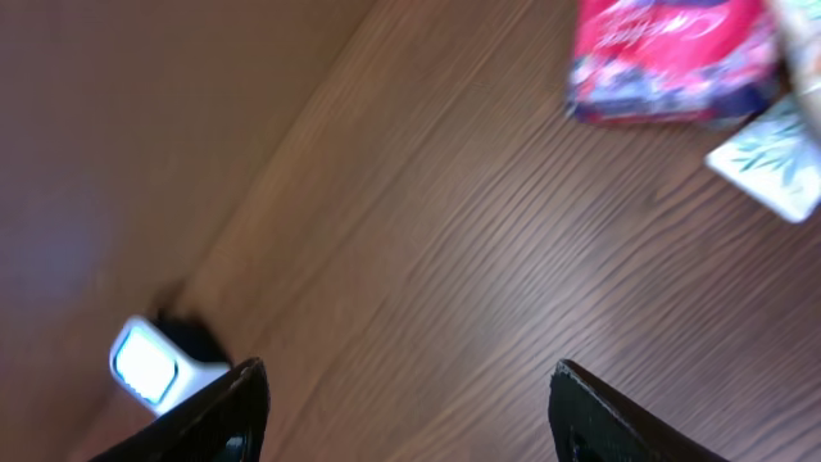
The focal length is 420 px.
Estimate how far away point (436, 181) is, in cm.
43.6
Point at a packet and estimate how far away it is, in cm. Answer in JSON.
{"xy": [767, 159], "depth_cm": 28.8}
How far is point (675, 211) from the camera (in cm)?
33.3
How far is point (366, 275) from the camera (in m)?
0.467
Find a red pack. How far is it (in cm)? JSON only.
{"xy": [674, 57], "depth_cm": 28.5}
